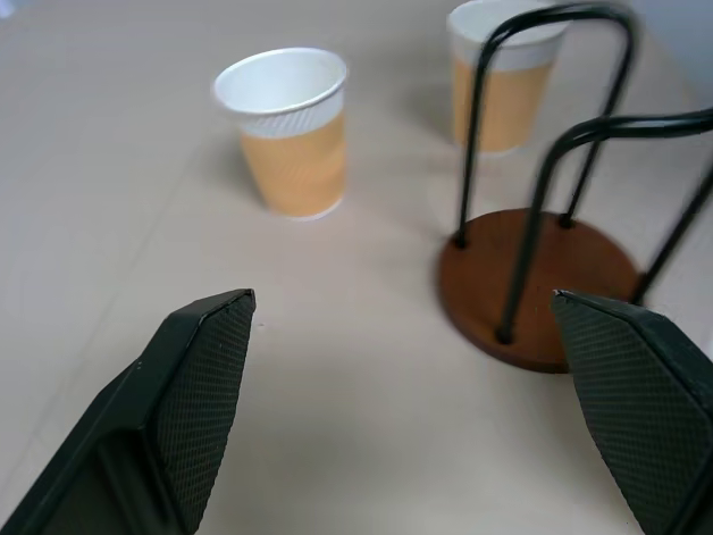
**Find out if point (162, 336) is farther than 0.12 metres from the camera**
no

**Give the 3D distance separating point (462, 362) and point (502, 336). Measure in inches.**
about 0.9 inches

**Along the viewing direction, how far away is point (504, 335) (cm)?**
about 21.2 centimetres

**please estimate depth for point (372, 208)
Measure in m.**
about 0.298 metres

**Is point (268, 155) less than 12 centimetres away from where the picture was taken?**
no

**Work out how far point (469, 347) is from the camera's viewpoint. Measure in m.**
about 0.226 metres

